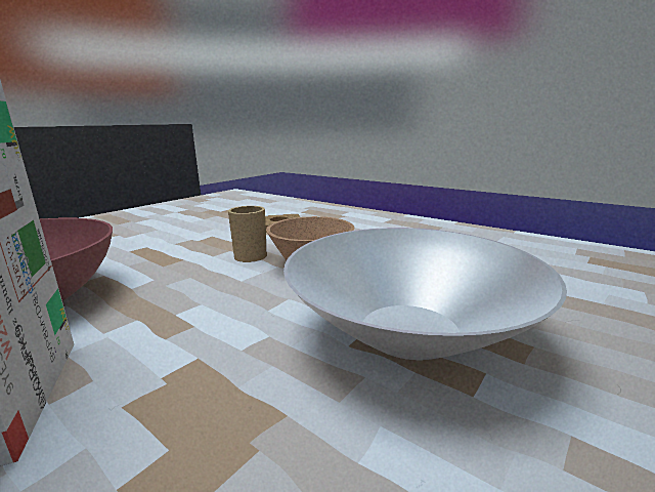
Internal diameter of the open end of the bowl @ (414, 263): 0.185 m
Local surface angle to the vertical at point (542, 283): 38 deg
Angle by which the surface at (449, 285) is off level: 41 deg
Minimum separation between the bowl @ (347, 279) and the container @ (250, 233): 0.121 m
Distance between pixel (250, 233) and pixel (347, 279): 0.155 m
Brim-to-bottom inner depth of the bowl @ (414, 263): 0.054 m
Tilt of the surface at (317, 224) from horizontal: 63 deg
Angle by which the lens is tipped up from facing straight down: 71 deg
